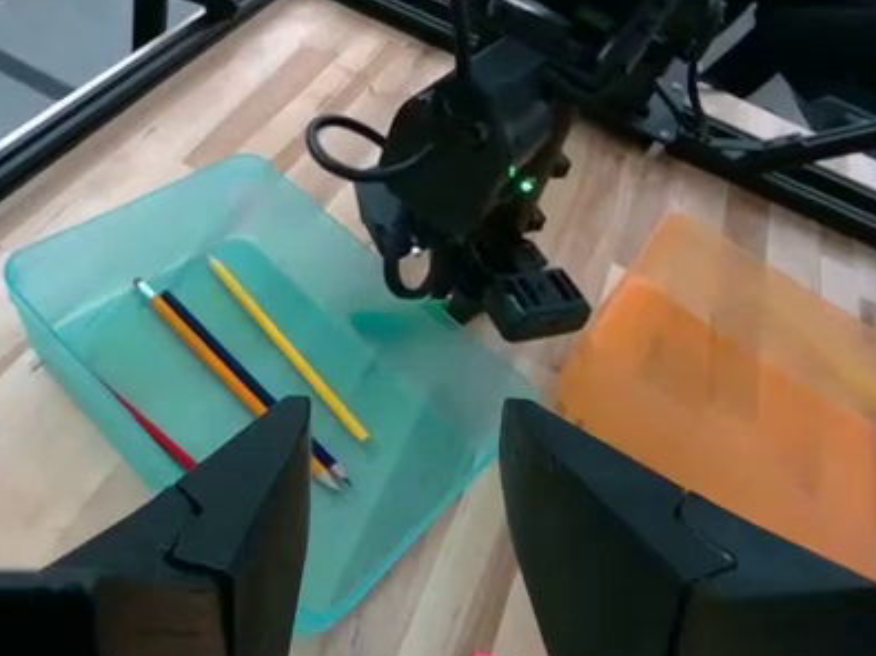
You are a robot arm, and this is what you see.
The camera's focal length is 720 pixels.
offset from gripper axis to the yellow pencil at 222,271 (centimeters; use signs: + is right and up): -10, -9
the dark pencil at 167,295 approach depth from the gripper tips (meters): 0.34
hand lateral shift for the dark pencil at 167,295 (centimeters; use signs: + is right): -13
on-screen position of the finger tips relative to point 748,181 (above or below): below
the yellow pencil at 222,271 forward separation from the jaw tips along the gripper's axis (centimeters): 38
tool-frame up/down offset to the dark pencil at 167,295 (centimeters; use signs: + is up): -10
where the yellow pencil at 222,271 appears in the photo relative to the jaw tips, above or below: above
